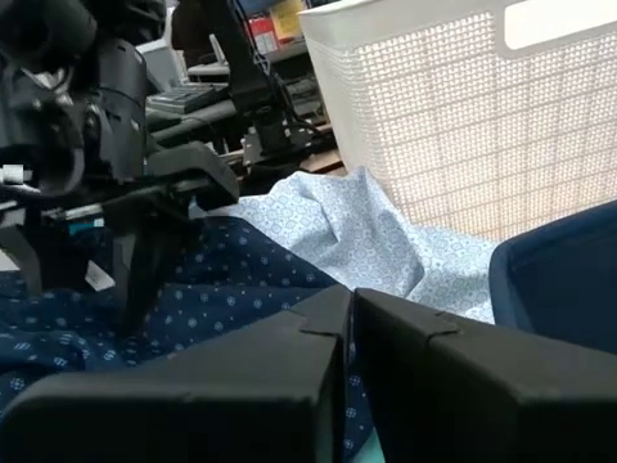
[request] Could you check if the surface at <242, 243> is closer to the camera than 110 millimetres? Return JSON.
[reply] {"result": false}
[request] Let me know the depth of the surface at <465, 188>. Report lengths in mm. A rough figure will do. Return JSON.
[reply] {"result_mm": 296}
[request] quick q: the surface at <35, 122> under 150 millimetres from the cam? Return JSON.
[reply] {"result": false}
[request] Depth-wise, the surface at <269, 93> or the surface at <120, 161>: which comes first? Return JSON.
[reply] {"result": "surface at <120, 161>"}
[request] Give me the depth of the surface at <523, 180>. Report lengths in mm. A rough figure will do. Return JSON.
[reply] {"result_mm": 301}
